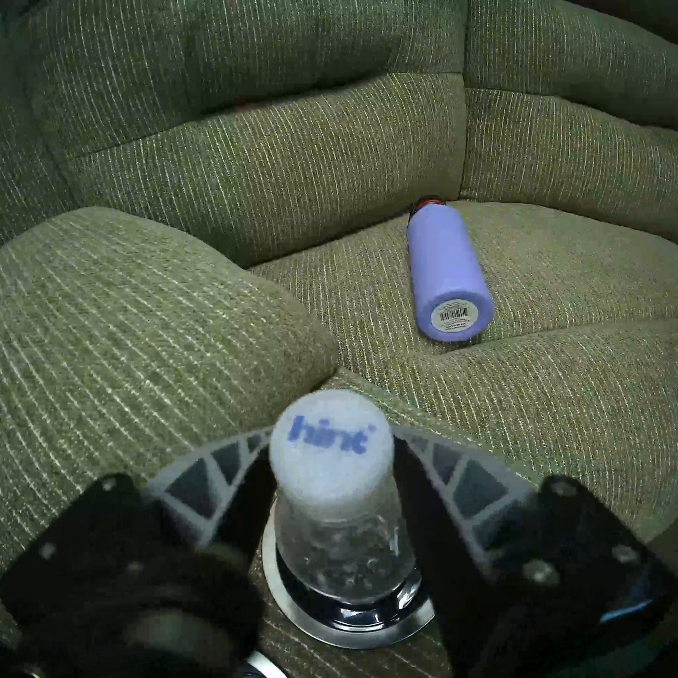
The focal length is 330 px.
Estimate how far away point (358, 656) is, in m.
0.137
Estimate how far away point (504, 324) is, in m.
0.362
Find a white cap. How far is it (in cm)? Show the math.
Position in the image: (330, 455)
Opposite edges: (298, 506), (363, 396)
Size in the image = sqrt((363 - 298)**2 + (506 - 396)**2) = 128 px
Actual size ~ 3.8 cm
Depth = focal length * actual size / size in the image = 330 * 3.8 / 128 = 9.8 cm
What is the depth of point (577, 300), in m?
0.376
